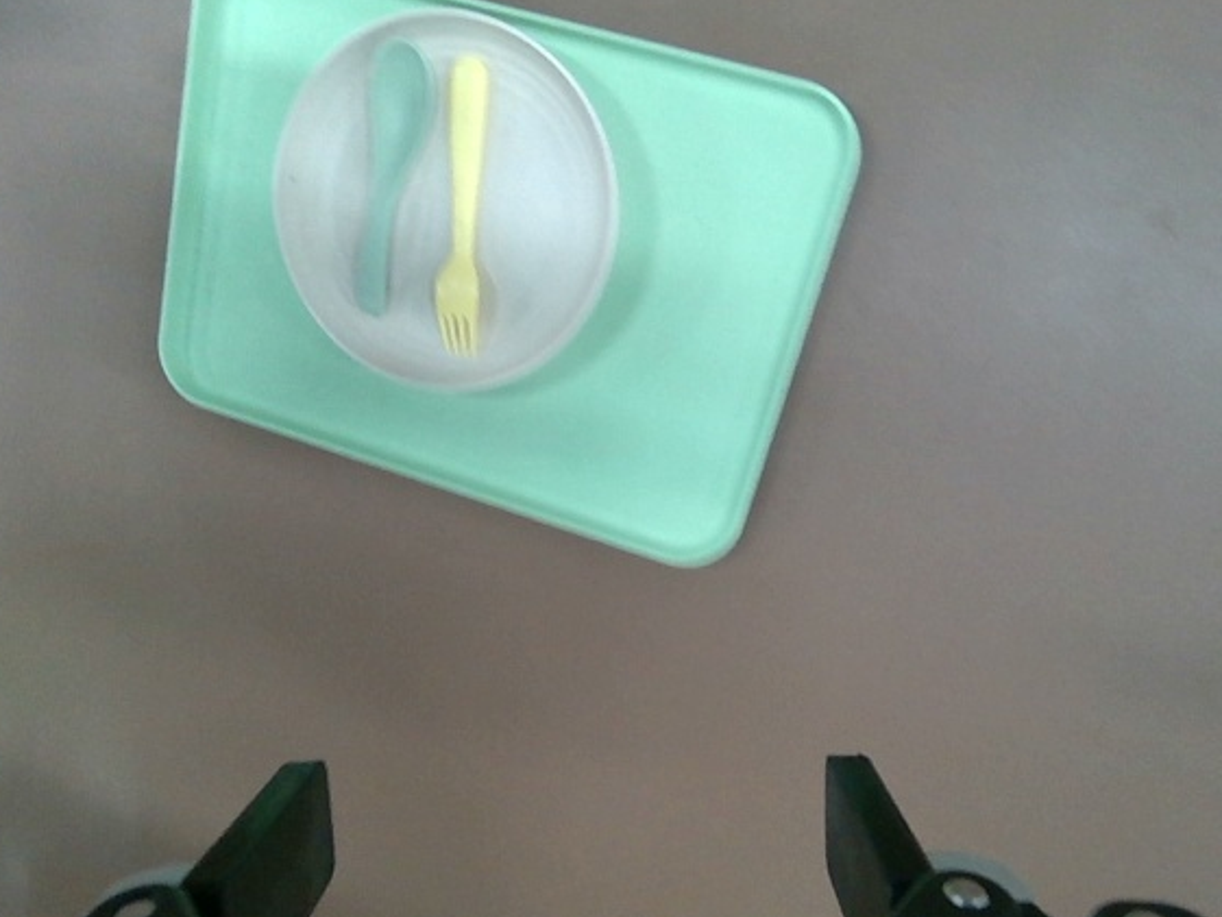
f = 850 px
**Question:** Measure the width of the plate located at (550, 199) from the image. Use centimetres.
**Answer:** ~19.6 cm.

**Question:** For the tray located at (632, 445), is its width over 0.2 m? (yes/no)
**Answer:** Yes.

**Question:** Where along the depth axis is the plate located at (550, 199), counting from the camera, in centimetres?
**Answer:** ~45.7 cm.

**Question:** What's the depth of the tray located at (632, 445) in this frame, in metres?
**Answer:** ~0.484 m.

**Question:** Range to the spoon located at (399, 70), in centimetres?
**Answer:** ~44.2 cm.

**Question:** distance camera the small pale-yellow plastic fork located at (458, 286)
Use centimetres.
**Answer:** ~47.1 cm.

